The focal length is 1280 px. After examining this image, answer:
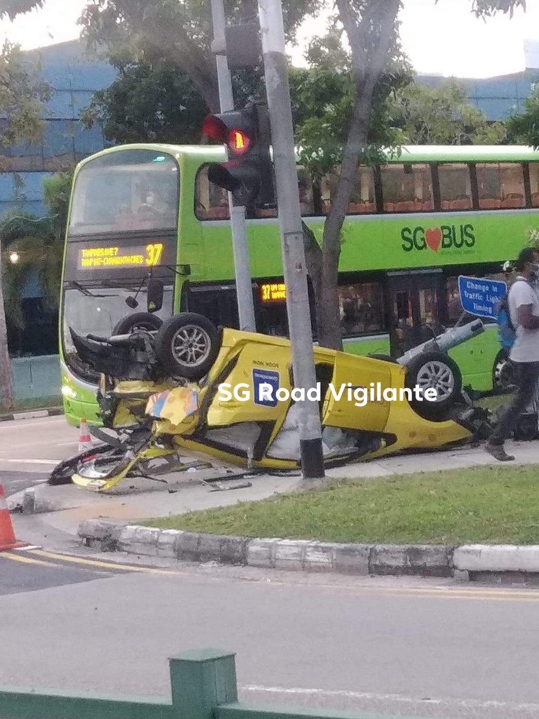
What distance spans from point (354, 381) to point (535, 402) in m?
2.31

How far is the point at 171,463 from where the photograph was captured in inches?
532

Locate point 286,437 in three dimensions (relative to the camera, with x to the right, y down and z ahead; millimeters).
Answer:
(183, 822, 13506)

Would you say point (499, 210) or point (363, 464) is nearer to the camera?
point (363, 464)

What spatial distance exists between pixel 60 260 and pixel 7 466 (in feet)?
59.0

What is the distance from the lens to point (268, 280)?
1928 cm

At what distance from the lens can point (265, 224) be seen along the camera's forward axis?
1927 centimetres

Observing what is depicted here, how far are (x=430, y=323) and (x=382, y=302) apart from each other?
3.62ft

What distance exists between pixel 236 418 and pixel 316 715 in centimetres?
1059

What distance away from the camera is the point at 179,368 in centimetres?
1301

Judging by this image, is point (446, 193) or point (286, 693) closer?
point (286, 693)

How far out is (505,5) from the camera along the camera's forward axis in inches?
716

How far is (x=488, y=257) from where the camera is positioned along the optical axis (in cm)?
2161

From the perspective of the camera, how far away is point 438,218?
21019mm

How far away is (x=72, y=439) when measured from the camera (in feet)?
73.4

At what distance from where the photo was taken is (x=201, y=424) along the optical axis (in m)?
12.7

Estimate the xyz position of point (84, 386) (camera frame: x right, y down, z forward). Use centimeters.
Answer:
(-276, 40, 1914)

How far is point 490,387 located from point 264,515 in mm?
11805

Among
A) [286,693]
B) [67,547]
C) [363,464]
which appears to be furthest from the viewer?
[363,464]

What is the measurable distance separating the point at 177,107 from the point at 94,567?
23.9 metres

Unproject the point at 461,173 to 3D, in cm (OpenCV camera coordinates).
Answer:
(321, -310, 2146)

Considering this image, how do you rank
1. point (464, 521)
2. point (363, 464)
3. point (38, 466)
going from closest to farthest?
point (464, 521)
point (363, 464)
point (38, 466)

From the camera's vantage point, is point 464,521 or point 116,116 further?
point 116,116
